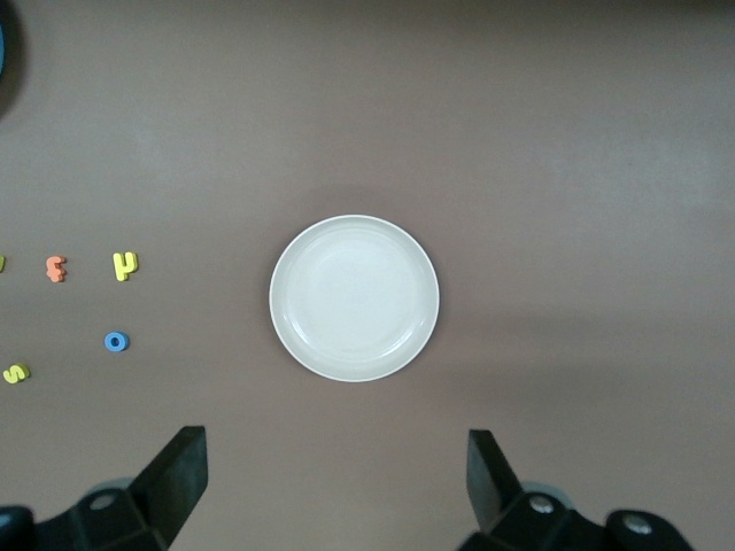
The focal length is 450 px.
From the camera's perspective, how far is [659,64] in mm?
511

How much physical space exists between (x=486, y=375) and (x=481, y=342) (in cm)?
4.4

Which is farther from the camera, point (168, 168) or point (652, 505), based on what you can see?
point (652, 505)

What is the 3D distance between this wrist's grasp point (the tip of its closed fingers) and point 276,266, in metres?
0.368

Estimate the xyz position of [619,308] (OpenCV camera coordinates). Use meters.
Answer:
(0.309, 0.038, 0.547)

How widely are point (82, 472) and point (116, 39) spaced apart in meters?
0.535

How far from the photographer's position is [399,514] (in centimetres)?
57.9

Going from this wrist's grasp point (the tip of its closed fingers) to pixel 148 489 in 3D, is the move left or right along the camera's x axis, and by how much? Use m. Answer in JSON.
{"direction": "left", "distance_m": 0.046}

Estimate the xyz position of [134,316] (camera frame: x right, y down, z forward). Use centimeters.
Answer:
(-29.0, 4.8, 54.4)

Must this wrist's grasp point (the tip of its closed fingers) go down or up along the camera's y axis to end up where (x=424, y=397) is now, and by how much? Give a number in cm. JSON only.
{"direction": "down", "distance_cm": 9.2}

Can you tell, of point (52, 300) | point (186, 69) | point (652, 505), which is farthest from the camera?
point (652, 505)

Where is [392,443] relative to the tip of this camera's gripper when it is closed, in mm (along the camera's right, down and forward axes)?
(39, 153, 404)

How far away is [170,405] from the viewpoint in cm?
55.9

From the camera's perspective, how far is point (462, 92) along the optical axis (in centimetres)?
51.3

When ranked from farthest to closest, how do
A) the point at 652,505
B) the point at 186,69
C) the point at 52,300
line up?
1. the point at 652,505
2. the point at 52,300
3. the point at 186,69

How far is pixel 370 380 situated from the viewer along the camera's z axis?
55.5cm

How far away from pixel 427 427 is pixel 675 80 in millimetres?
510

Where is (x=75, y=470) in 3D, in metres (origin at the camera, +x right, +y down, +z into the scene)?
(-0.382, 0.250, 0.569)

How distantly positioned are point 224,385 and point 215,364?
29mm

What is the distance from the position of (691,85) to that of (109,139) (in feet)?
2.245

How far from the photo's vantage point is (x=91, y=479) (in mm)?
571

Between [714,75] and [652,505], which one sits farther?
[652,505]

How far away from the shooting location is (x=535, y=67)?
20.10 inches

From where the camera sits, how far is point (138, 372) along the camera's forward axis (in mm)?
553

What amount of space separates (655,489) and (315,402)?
45.9cm

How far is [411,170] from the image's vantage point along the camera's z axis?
1.719 ft
